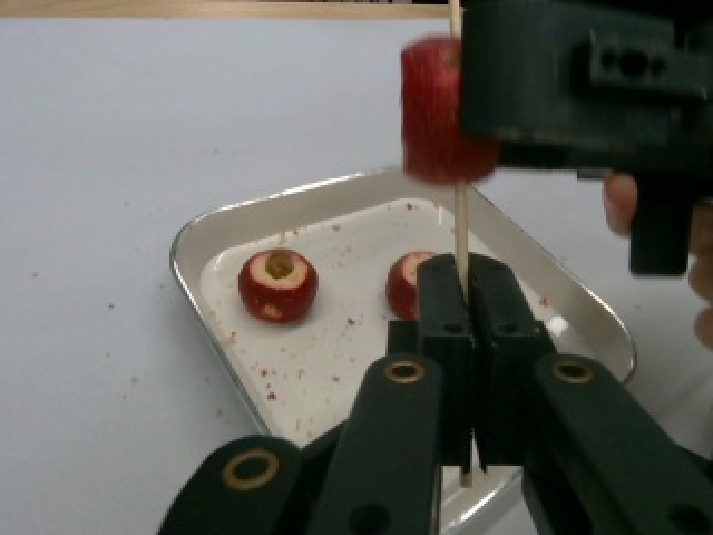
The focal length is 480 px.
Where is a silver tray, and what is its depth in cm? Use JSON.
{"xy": [353, 219], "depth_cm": 23.9}
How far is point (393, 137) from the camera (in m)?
0.310
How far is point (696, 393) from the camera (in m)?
0.213
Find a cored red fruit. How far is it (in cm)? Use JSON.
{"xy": [446, 157], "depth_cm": 9.3}
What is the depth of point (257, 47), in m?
0.361
